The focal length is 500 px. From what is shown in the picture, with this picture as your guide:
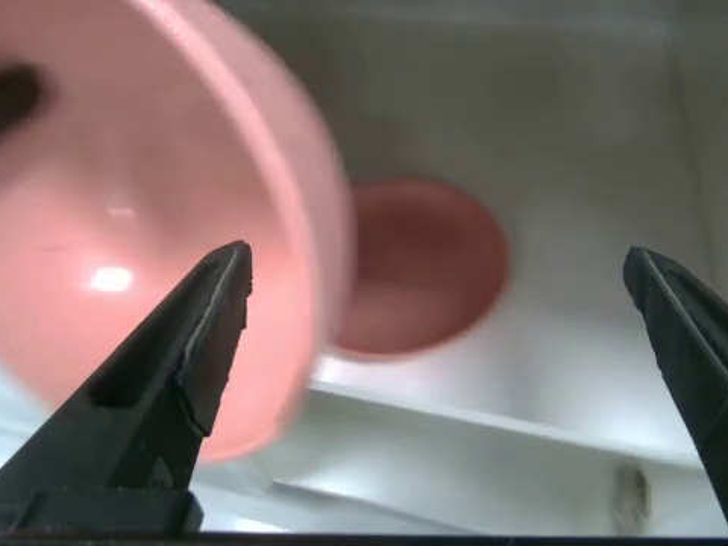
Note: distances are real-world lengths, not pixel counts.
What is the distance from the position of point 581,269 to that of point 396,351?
167mm

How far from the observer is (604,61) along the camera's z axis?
1.777 feet

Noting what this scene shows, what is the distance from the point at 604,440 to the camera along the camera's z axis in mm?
287

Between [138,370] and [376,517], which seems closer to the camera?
[138,370]

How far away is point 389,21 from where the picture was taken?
622 mm

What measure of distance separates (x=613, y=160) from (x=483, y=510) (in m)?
0.390

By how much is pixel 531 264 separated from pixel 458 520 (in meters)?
0.311

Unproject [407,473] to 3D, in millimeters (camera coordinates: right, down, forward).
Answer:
(50, 230, 568)

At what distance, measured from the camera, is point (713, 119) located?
0.380 meters

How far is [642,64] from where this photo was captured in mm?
535

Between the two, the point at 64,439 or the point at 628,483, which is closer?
the point at 64,439

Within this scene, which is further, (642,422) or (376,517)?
(376,517)

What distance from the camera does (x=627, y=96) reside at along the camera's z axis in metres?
0.511

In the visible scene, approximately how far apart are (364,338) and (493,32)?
0.456 meters

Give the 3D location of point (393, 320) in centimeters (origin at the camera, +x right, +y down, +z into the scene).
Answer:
(2.0, 3.2, 33.8)

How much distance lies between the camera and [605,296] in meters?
0.358

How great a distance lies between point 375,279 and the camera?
356 mm

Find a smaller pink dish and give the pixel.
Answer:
[429, 266]
